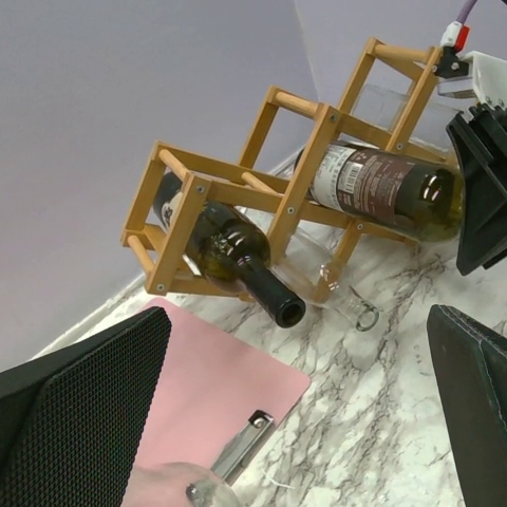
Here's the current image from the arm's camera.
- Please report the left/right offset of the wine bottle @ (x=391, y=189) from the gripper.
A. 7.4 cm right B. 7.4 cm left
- A
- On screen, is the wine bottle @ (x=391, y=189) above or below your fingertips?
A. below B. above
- B
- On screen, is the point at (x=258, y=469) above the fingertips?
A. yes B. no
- B
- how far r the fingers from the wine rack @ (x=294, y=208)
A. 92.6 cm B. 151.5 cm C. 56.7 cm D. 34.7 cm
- D
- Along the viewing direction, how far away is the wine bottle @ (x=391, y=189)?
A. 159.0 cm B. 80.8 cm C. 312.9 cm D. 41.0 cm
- D
